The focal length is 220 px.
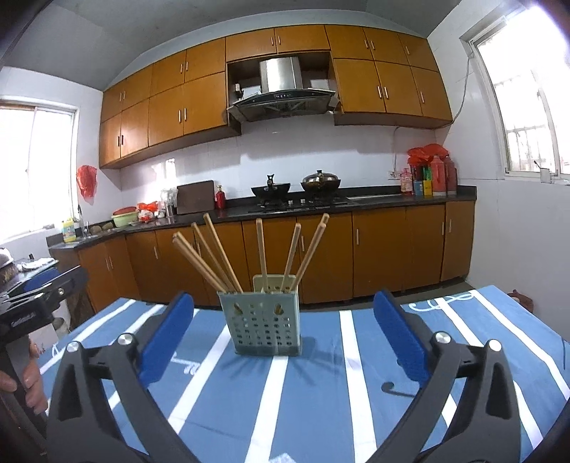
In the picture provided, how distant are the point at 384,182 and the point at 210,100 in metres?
1.710

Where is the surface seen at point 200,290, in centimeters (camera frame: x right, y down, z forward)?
(-66.2, 46.2, 161.0)

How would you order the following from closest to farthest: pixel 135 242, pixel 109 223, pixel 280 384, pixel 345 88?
pixel 280 384 → pixel 345 88 → pixel 135 242 → pixel 109 223

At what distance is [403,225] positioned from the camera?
140.0 cm

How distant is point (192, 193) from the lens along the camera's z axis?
1973mm

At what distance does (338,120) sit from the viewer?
1676mm

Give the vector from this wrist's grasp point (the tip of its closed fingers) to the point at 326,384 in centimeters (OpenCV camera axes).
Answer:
(6.5, 20.2, 14.9)

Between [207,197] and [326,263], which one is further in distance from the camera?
[207,197]

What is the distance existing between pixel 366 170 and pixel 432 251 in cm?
94.3

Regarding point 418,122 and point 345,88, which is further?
point 418,122

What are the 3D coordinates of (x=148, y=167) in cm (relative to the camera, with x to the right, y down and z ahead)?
(-151.3, -72.0, 202.1)

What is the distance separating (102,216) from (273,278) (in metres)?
2.422

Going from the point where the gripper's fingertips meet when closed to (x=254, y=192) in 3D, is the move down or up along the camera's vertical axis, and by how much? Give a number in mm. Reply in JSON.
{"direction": "up", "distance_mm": 347}

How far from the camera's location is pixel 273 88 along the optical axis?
1503 millimetres

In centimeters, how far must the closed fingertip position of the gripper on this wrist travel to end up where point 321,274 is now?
144.0

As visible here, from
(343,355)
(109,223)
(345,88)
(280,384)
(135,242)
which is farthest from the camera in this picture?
(109,223)

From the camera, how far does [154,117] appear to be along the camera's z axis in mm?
1544

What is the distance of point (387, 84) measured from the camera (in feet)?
4.473

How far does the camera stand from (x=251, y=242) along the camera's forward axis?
4.912 feet

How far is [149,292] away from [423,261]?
2345 millimetres

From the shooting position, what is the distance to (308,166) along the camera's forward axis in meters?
1.911

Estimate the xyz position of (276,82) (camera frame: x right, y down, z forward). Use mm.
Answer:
(-64, -1222, 1490)

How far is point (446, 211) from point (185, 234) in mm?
1999

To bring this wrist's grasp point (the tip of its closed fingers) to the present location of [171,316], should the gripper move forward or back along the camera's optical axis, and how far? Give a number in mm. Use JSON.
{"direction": "back", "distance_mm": 44}

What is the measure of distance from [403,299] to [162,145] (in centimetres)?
244.8

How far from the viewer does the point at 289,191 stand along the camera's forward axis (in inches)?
76.55

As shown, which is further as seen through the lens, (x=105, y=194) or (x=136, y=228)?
(x=105, y=194)
